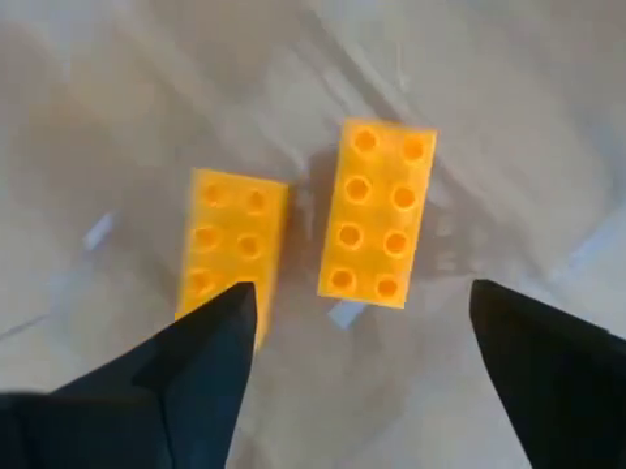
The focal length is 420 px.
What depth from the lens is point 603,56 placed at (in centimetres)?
12.9

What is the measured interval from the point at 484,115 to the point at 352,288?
0.237ft

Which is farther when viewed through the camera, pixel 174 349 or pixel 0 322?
pixel 0 322

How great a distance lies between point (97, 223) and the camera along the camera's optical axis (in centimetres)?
16.3

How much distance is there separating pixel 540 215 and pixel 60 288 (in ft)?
0.583

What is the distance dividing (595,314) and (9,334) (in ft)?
0.709

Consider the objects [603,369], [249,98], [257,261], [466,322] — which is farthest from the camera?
[249,98]

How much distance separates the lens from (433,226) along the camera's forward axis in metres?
0.141

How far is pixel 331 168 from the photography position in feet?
0.481

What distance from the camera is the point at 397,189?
118 millimetres

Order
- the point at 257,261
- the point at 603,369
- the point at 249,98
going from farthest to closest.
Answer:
the point at 249,98
the point at 257,261
the point at 603,369

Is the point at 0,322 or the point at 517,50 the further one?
the point at 0,322

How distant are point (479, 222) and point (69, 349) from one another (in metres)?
0.161

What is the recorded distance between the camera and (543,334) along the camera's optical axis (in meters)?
0.078

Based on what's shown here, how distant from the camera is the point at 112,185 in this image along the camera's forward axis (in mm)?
162

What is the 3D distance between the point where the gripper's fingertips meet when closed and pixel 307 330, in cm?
4.7

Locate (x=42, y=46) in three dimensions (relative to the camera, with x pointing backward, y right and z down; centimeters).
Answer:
(-15.8, -10.2, -7.1)

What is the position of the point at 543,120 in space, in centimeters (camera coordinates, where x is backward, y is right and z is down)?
(-13.4, 7.4, -3.7)

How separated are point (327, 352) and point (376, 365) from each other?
1.8cm

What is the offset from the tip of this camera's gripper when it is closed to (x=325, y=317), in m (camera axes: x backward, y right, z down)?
(-0.040, -0.008, 0.012)

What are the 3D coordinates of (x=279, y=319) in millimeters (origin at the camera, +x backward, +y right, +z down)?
(-151, -12, 30)

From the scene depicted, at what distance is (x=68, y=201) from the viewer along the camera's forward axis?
0.161 meters

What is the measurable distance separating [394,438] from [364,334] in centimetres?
3.9

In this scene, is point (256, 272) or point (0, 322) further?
point (0, 322)

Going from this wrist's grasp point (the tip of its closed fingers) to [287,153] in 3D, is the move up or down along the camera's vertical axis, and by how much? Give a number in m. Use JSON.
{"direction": "up", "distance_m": 0.047}

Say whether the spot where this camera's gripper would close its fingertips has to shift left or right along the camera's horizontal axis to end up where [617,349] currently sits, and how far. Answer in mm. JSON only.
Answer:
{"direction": "right", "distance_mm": 39}

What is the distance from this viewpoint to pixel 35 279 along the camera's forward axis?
0.165 metres
